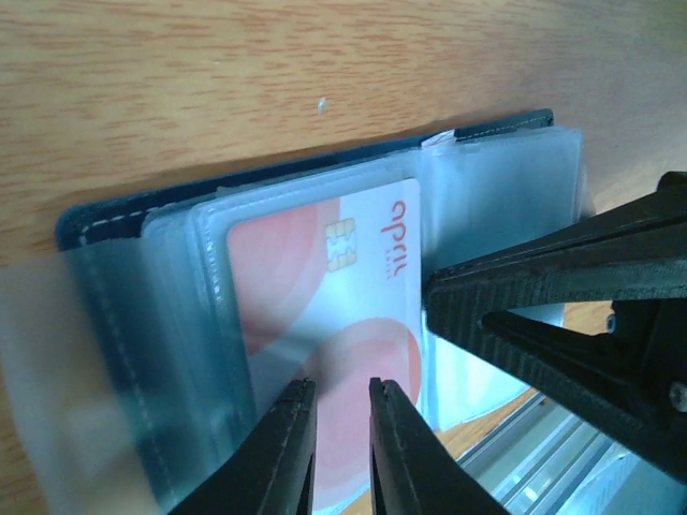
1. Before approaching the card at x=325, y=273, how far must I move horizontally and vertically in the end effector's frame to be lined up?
left 0.2 in, up 1.1 in
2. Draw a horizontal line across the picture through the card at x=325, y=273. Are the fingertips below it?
yes
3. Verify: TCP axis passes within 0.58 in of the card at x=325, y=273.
no
